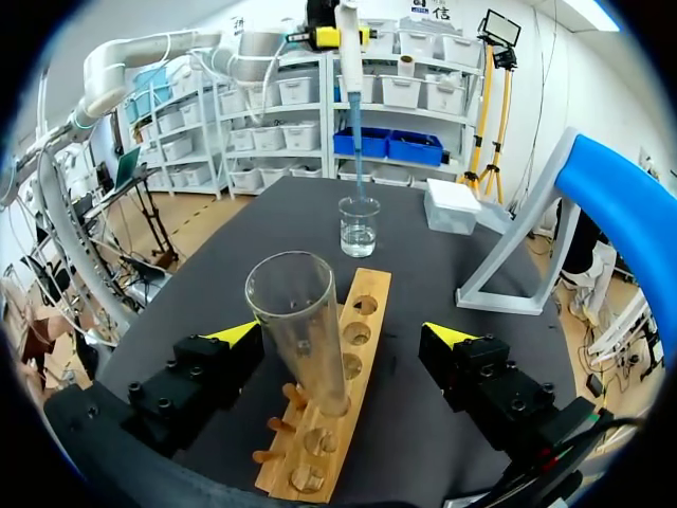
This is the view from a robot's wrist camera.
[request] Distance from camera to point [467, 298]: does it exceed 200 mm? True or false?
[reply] True.
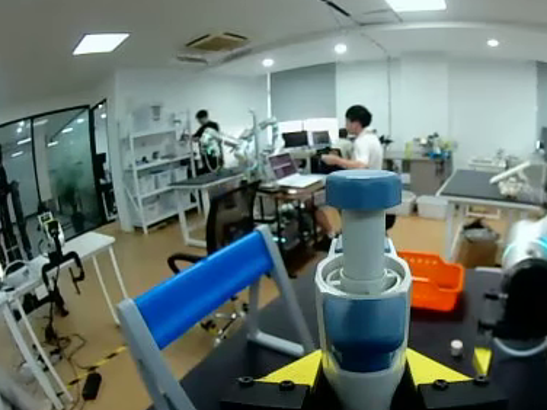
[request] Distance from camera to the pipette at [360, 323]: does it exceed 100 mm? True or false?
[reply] False.
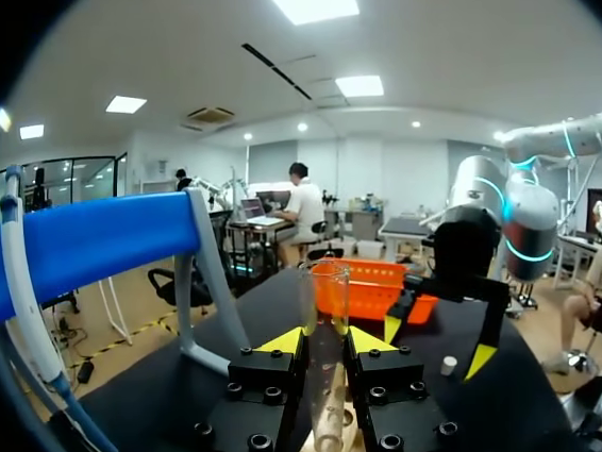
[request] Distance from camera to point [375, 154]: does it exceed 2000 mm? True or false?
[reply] True.
